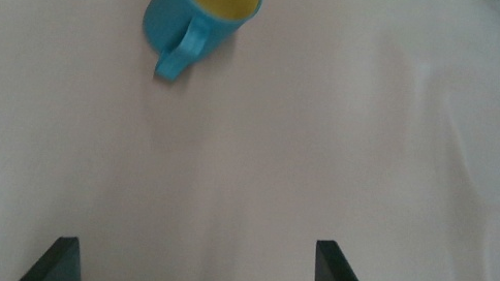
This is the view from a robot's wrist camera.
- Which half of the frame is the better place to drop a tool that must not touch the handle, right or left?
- Right.
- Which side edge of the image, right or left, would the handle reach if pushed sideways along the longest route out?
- Right.
